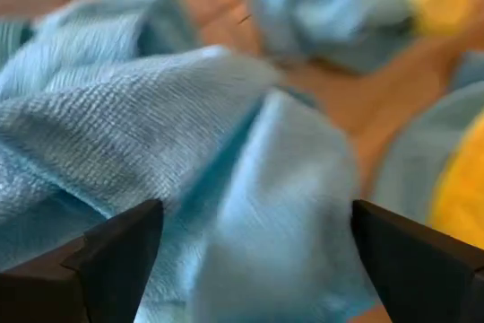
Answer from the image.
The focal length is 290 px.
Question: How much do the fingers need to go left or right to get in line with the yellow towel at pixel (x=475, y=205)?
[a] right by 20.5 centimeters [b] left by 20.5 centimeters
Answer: [a] right by 20.5 centimeters

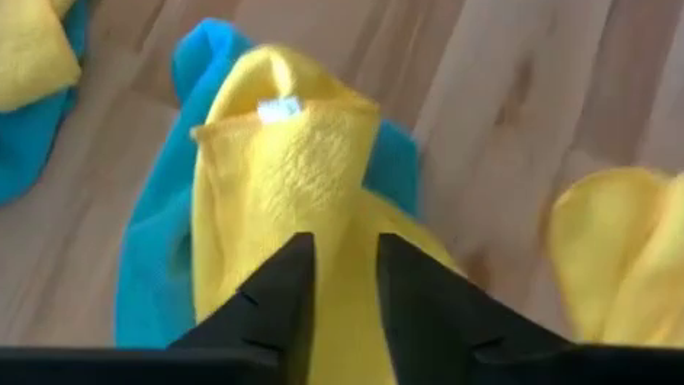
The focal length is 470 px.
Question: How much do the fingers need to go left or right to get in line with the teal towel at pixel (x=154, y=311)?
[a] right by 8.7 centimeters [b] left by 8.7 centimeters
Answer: [b] left by 8.7 centimeters

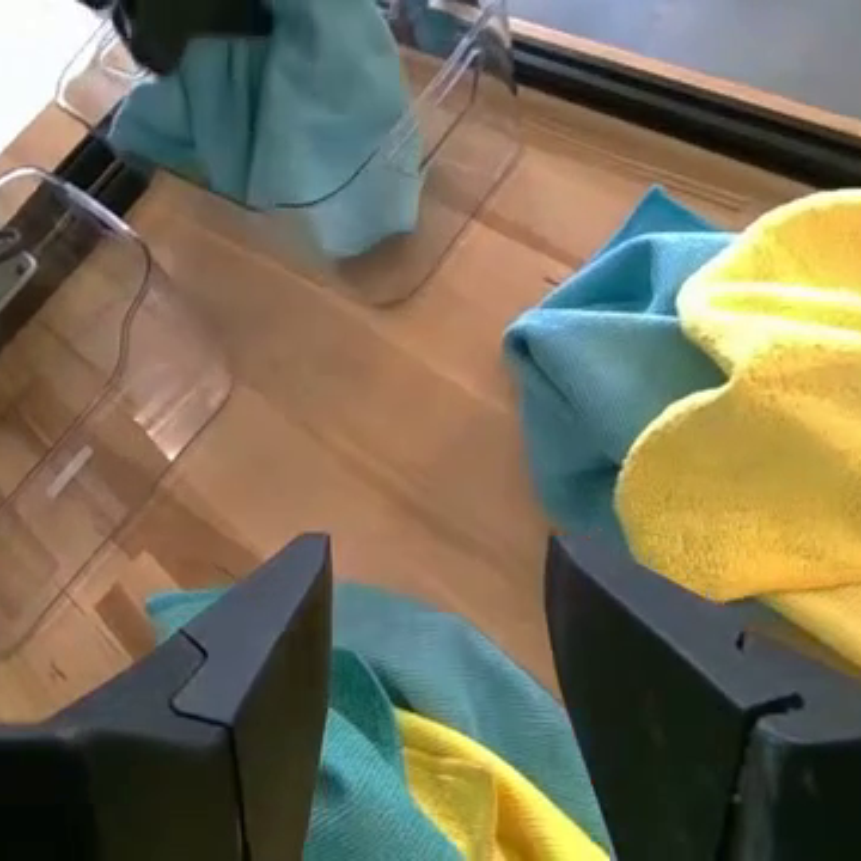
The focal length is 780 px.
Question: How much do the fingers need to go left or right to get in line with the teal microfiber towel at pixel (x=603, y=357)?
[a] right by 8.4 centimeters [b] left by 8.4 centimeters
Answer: [a] right by 8.4 centimeters

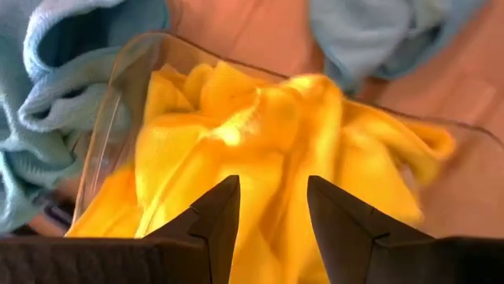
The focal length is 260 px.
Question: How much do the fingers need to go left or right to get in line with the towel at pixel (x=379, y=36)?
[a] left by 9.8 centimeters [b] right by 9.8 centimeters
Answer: [b] right by 9.8 centimeters

